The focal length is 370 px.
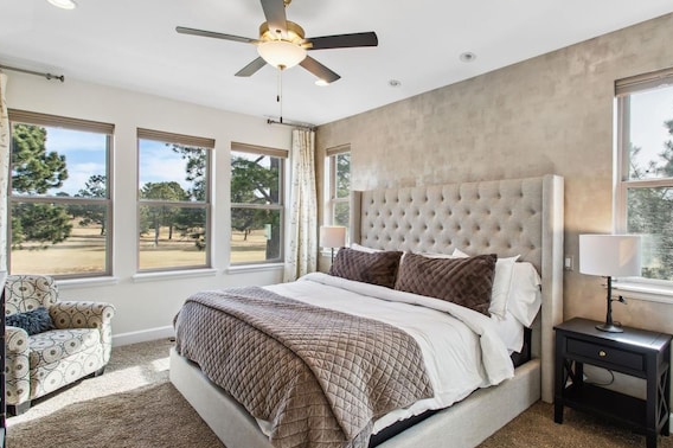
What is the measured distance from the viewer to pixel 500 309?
104 inches

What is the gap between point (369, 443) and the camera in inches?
67.4

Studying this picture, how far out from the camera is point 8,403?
2585mm

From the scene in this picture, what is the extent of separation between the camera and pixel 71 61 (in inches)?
134

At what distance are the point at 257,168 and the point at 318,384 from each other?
4.02 meters

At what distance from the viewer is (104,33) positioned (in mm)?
2894

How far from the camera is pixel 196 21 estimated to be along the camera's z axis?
271cm

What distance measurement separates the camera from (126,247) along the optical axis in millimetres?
4111

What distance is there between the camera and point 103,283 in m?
3.96

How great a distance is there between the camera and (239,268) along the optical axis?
16.1ft

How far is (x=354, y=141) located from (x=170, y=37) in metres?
2.51

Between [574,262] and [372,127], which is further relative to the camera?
[372,127]

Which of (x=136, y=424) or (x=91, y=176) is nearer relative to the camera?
(x=136, y=424)

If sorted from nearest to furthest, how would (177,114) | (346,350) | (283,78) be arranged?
(346,350) < (283,78) < (177,114)

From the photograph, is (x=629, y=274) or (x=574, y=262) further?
(x=574, y=262)

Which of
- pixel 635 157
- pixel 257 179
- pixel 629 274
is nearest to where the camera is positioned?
pixel 629 274

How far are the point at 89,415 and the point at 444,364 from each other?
2445 millimetres

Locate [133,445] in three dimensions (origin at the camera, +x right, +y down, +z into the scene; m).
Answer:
(-1.23, 1.34, 2.26)

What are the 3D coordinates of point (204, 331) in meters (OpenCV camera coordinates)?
(-0.89, 0.73, 2.54)

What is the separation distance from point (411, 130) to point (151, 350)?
3.62m

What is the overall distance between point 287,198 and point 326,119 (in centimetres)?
124

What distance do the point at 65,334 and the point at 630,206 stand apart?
4.45 m

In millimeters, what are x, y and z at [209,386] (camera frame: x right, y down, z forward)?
(-808, 1039, 2374)
